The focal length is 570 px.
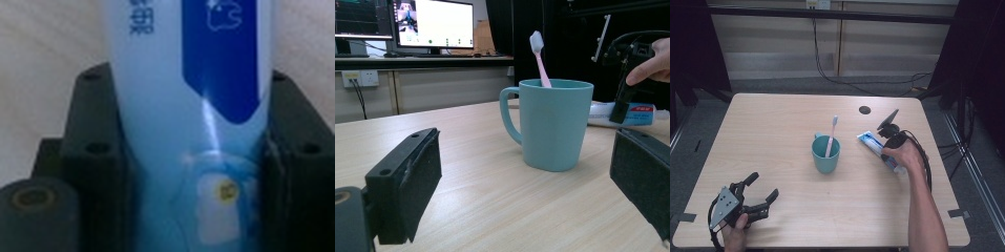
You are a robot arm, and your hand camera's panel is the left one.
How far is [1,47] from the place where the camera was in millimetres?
116

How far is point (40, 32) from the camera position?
0.379 ft

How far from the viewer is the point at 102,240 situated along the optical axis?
7.8 centimetres

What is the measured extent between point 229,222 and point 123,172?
0.68 inches

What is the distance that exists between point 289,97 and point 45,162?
0.134 feet

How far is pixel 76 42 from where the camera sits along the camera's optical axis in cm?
11.6

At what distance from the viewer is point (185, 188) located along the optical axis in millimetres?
81

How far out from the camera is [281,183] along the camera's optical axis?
3.16 inches

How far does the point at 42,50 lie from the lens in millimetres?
117

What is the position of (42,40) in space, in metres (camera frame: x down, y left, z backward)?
(-0.018, 0.026, -0.116)

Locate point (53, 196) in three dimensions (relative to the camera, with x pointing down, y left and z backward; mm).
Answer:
(9, 15, -73)

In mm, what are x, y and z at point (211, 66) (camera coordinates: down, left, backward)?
(-8, -6, -76)

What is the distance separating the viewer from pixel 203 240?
8.2cm

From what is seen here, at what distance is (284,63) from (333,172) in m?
0.044

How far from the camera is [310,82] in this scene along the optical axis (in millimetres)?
120
